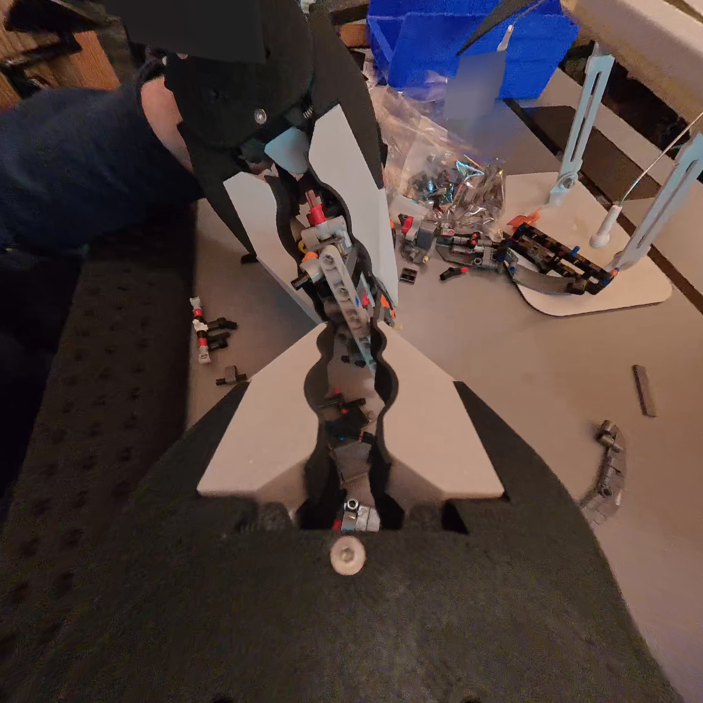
What's the camera's distance to the spot at (402,483)? Reply in plain English. 0.070 m.
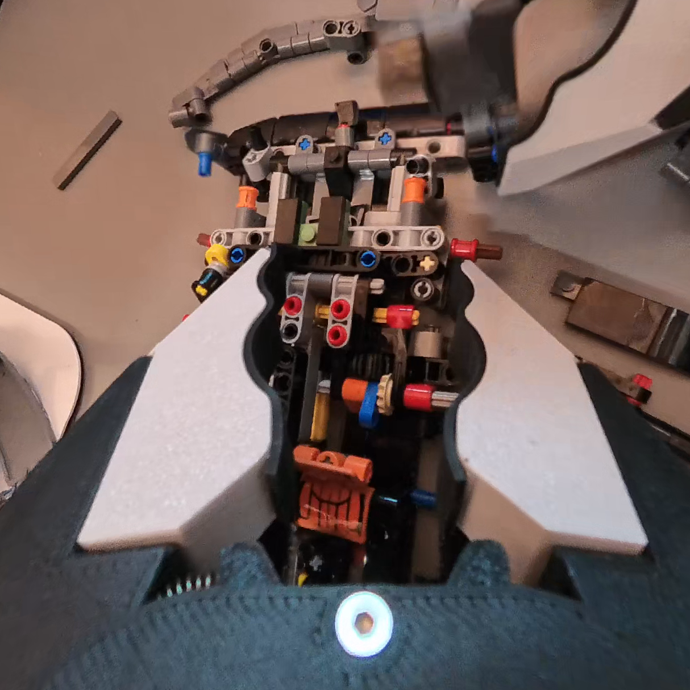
What's the camera's distance to the spot at (197,393)? Reply in plain English. 0.086 m.
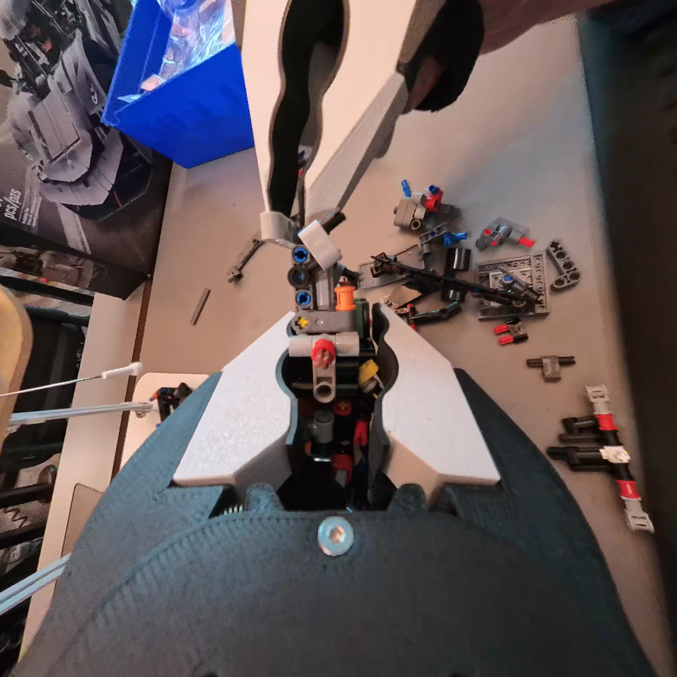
What's the camera's distance to the spot at (513,14)? Reply in plain English. 0.123 m.
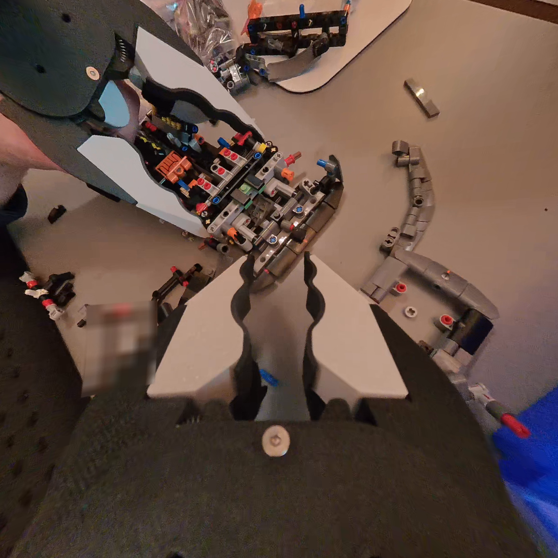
What's the camera's distance to the spot at (443,167)? Reply in plain English. 0.187 m.
